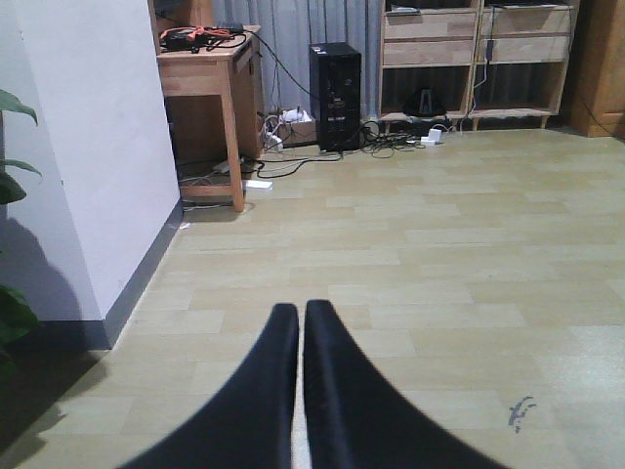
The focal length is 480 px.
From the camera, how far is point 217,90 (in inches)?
80.11

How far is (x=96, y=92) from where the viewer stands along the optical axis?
1410 mm

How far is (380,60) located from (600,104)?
134.4 cm

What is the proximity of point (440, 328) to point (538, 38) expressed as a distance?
225.8 cm

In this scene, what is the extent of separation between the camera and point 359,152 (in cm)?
297.5

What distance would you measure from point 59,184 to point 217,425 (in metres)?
1.31

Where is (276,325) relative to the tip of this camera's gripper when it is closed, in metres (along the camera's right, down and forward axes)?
(-0.006, -0.006, -0.018)

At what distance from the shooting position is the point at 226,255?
193.1cm

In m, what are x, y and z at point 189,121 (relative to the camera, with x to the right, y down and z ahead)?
(-0.679, -0.558, 2.903)

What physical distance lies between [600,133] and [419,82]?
1.15 m

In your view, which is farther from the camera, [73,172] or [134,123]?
[134,123]

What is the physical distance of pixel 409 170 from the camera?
8.800ft

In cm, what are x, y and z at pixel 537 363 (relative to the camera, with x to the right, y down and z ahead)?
(64.9, 41.4, 134.2)

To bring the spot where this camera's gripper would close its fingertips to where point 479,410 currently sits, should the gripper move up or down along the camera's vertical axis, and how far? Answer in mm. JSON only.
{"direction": "down", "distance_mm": 460}

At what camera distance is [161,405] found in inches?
49.61

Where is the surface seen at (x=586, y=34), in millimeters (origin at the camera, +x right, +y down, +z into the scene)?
(1711, -1085, 2924)

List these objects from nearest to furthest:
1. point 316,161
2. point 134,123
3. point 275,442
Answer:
point 275,442, point 134,123, point 316,161

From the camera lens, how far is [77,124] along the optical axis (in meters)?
1.30

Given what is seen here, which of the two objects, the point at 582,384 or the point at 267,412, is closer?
the point at 267,412

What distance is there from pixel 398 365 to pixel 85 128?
1096 mm

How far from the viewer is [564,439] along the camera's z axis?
112.6 cm

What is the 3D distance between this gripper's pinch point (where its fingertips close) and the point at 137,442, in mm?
1232

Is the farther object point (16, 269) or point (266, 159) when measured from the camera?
point (266, 159)

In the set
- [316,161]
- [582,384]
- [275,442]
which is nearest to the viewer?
[275,442]

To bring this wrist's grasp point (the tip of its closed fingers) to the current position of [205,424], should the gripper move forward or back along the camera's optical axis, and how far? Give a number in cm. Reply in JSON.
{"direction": "back", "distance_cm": 5.2}

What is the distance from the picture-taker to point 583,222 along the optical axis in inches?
81.16

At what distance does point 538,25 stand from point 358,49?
3.505 ft
